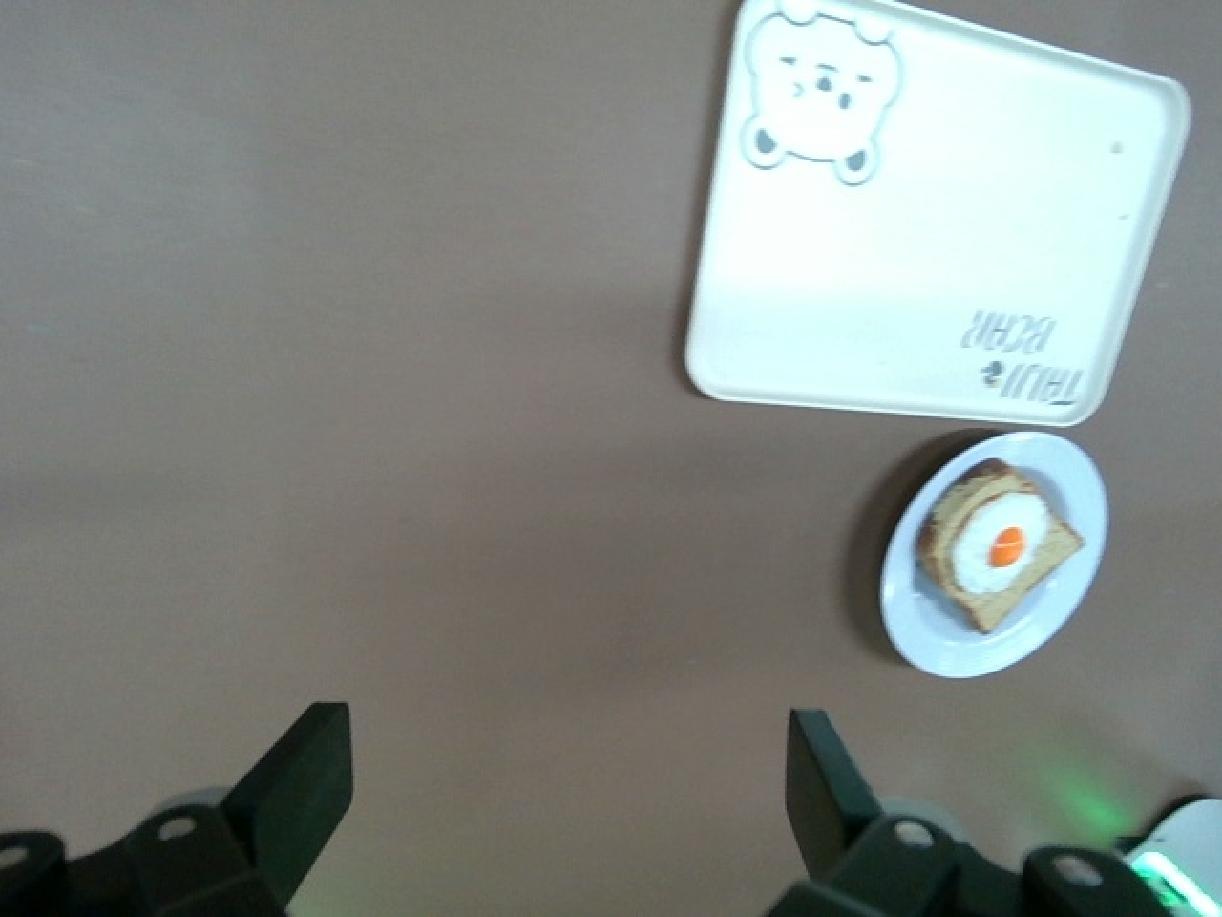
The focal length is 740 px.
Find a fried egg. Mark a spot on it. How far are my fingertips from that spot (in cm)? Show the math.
Where the fingertips would meet: pixel (570, 746), depth ≈ 16.4 cm
Fried egg: pixel (1003, 533), depth ≈ 57.2 cm
Forward = object depth - fingertip depth = 57.2 - 16.4 = 40.8 cm
Right of the fingertips ≈ 31.1 cm
Down from the fingertips ≈ -1.0 cm
Distance = √(forward² + right² + down²) = √(40.8² + 31.1² + (-1.0)²) = 51.3 cm
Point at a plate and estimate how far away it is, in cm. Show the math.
Position in the image: (930, 631)
Edge pixels: (898, 650), (1090, 459)
Apparent span = √((1090 - 898)² + (650 - 459)²) = 271 px
Real span ≈ 22.3 cm
Distance from the camera = focal length · real span / apparent span = 740 · 22.3 / 271 = 60.9 cm
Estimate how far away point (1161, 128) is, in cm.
56.4
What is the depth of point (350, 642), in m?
0.504
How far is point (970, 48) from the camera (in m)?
0.502
